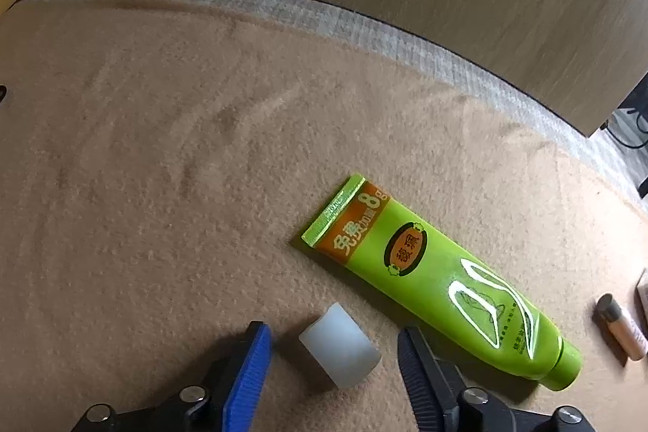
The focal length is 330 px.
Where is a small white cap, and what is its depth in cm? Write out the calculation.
Pixel: (336, 341)
Edges: (320, 363), (362, 330)
Span in pixels = sqrt((362 - 320)^2 + (363 - 330)^2) = 53 px
Real span ≈ 2.0 cm
Depth = focal length * real span / span in pixels = 330 * 2.0 / 53 = 12.5 cm
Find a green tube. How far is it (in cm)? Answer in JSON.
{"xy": [363, 229], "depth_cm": 14.3}
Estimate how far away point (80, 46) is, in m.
0.146
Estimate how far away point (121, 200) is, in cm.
12.6
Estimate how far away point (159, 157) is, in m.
0.137
